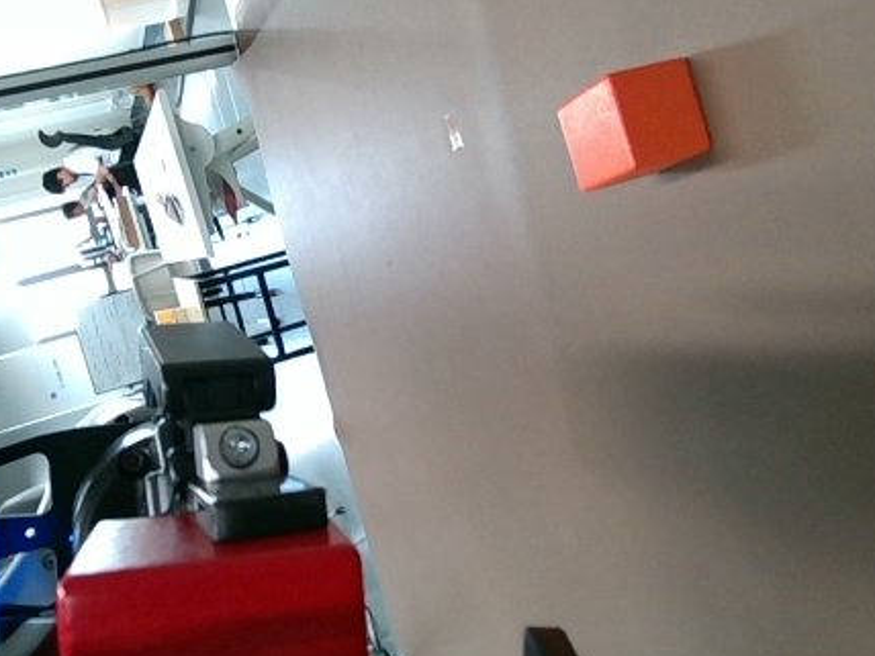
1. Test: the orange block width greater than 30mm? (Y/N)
Y
